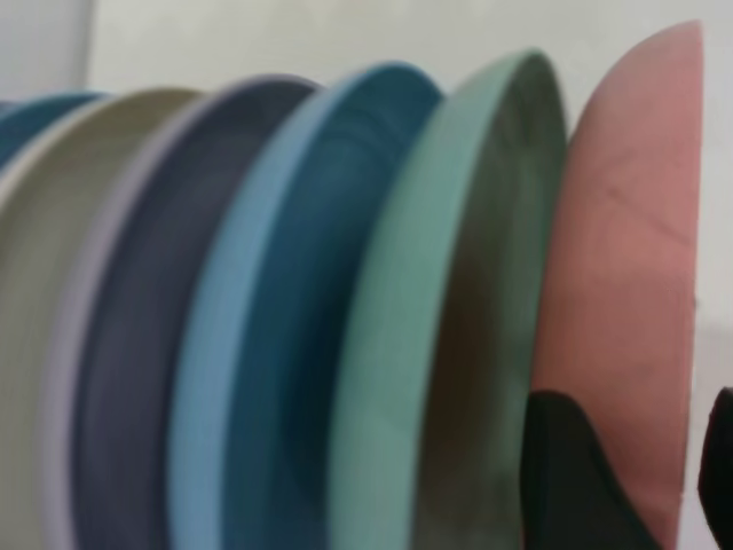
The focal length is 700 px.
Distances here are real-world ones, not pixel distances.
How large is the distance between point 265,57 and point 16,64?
0.664 ft

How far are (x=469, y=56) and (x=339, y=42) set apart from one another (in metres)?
0.075

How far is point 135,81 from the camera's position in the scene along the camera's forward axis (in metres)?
0.439

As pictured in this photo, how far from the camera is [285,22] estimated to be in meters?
0.391

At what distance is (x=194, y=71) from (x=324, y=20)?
90 mm

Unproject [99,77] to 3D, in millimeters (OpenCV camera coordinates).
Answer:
(-176, -132, 454)

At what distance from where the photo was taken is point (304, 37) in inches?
15.21

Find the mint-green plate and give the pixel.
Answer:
(457, 320)

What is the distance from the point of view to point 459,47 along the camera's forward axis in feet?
1.135

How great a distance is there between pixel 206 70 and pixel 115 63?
0.243 ft

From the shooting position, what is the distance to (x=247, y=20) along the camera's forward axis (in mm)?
402

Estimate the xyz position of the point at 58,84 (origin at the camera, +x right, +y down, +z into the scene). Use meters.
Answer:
(-0.208, -0.132, 0.468)

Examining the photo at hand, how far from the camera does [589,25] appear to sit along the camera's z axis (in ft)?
1.054

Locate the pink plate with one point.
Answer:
(623,287)

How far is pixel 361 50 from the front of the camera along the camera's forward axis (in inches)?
14.61

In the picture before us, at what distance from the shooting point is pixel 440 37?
0.351 m
